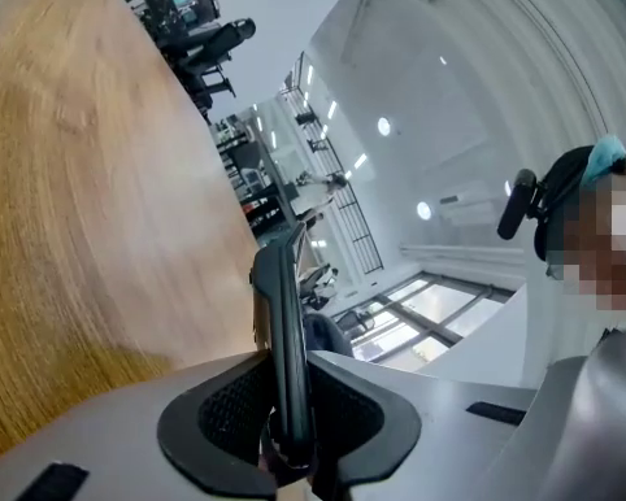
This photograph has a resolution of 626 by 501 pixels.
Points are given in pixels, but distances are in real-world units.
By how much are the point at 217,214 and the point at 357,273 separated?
6426mm

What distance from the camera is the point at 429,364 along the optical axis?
2.472 meters

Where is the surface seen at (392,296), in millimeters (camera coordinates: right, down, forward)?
(2320, 1308, 5532)

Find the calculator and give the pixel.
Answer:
(282,342)

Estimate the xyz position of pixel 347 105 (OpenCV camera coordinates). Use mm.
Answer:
(1336, -5013, 6052)

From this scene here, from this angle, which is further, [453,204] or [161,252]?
[453,204]

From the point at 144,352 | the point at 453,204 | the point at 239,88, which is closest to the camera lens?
the point at 144,352

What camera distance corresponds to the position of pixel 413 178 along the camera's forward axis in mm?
5569

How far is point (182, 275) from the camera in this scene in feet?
0.552

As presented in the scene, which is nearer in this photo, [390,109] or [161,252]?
[161,252]

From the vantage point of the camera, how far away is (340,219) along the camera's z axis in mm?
6435

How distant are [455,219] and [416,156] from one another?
2034 millimetres

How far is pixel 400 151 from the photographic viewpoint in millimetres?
5488

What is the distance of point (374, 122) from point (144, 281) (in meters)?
7.221

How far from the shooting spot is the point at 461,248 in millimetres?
4470

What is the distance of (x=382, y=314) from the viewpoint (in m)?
4.833

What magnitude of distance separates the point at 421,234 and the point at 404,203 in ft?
3.770

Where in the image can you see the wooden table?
(16, 183)

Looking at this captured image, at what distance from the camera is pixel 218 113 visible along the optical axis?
12.454ft
